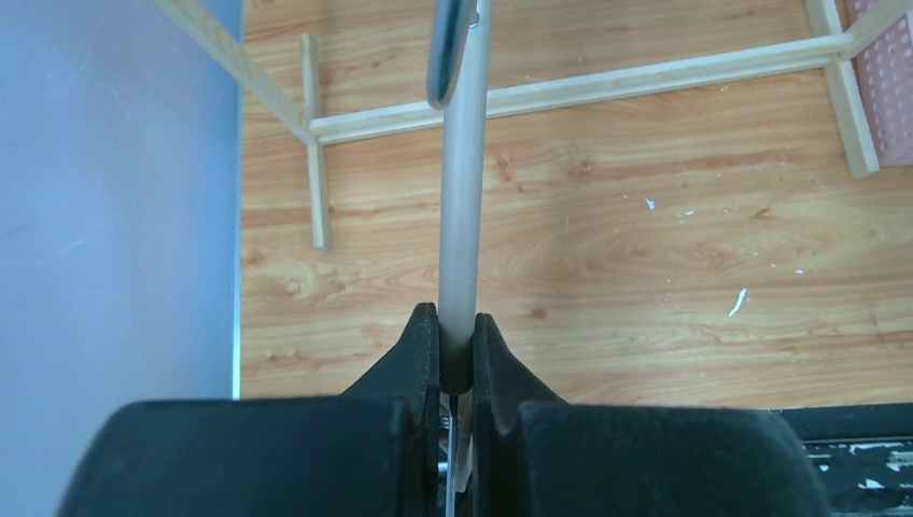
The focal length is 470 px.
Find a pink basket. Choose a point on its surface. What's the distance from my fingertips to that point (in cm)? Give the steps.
Where the fingertips would meet: pixel (462, 321), depth ≈ 14.9 cm
Pink basket: pixel (885, 58), depth ≈ 45.9 cm
Ahead = object depth - fingertip depth = 45.9 - 14.9 = 31.0 cm
Right of the fingertips ≈ 42.0 cm
Down from the fingertips ≈ -22.2 cm
Straight-line distance = sqrt(ahead^2 + right^2 + down^2) = sqrt(31.0^2 + 42.0^2 + (-22.2)^2) = 56.7 cm
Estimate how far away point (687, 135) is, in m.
0.52
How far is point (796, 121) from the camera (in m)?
0.51
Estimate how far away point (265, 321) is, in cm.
53.6
